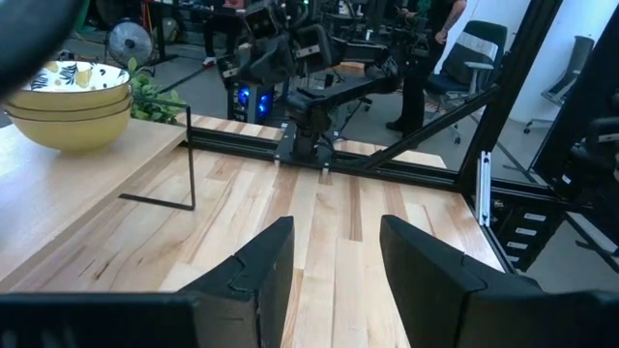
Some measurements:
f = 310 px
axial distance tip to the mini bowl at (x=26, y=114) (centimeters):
19.6
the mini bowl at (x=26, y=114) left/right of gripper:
left
